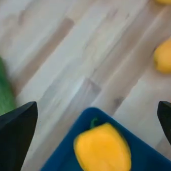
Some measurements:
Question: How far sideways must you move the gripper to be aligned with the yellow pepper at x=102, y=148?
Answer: Right 16 mm

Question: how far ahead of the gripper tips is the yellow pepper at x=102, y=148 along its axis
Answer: About 82 mm

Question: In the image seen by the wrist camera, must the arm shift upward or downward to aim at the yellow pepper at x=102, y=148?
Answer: Down

